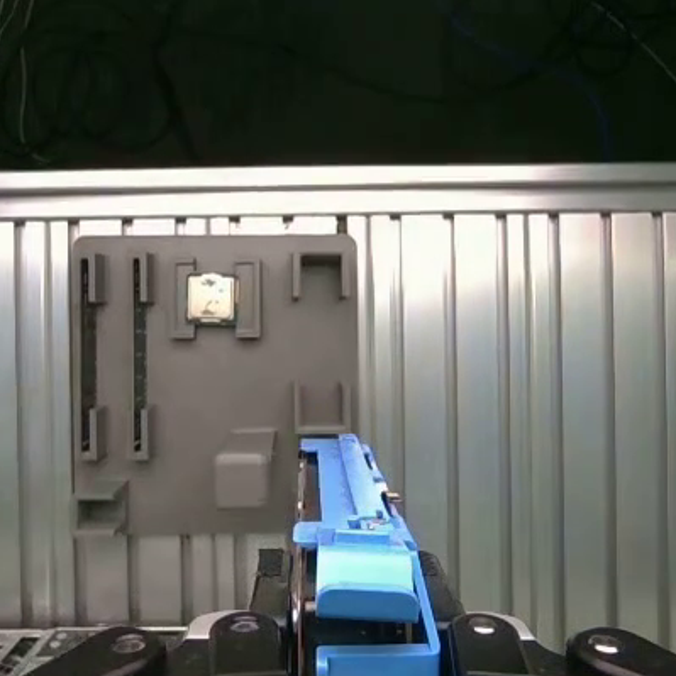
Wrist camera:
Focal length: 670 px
Query: I'm curious how wide the grey parts tray seen at (x=216, y=344) is. (in m)
Result: Around 0.199 metres.
Query: The grey parts tray seen at (x=216, y=344) — depth (m)?
Result: Around 0.488 metres.
